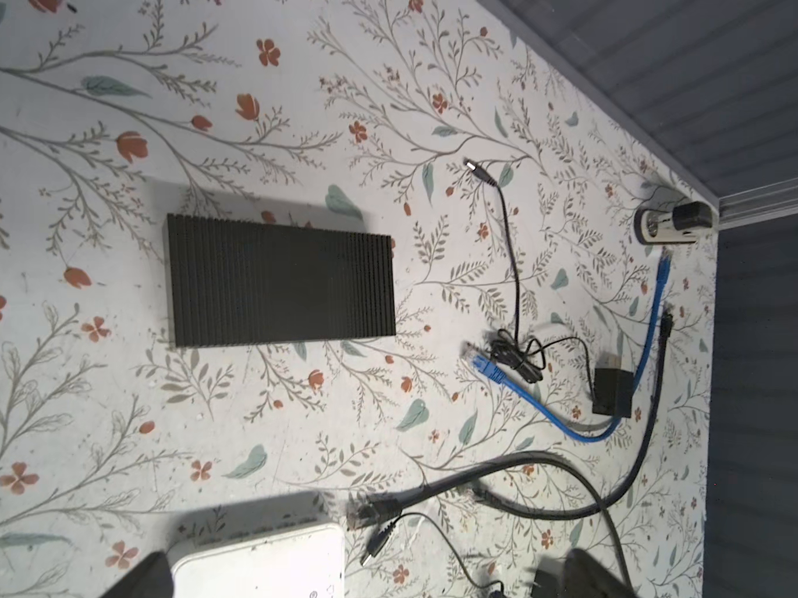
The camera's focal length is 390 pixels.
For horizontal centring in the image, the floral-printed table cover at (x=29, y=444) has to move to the right.
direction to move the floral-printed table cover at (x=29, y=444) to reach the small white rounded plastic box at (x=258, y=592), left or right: right
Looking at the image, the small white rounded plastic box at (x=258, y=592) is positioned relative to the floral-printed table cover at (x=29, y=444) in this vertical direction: down.
